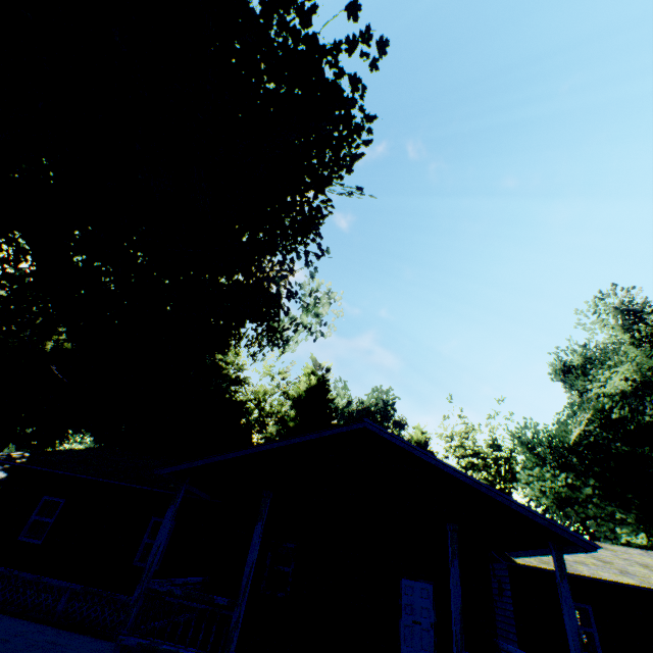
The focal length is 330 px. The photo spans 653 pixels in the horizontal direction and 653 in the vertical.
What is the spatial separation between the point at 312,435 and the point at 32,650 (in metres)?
9.39

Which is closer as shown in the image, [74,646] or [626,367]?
[74,646]

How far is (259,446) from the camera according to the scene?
9.32 metres

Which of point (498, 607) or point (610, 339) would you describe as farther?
point (610, 339)

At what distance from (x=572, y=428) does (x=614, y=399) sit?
410cm

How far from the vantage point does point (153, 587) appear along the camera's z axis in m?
7.98

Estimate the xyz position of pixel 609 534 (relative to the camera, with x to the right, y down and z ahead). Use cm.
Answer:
(2345, 1720, 2705)

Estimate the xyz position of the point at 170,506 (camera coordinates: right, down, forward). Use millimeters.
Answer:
(-4278, 4951, 8977)

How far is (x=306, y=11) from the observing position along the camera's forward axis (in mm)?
13469

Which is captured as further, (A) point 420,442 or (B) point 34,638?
(A) point 420,442

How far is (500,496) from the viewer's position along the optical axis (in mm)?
8367

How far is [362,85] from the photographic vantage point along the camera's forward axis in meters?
14.5

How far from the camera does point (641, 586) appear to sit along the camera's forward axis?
501 inches

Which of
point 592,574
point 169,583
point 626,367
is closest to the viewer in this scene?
point 169,583

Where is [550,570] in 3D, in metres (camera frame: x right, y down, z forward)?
(9.04, 9.86, 13.17)

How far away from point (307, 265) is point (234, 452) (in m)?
11.1

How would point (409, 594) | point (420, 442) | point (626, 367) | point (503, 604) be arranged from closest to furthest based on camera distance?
1. point (409, 594)
2. point (503, 604)
3. point (626, 367)
4. point (420, 442)

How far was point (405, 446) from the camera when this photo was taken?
9.20 m

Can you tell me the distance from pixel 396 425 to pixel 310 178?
65.0 m

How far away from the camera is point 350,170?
15781 millimetres

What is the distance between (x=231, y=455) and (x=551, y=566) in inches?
551

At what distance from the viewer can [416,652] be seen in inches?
420

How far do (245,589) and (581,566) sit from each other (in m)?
14.7
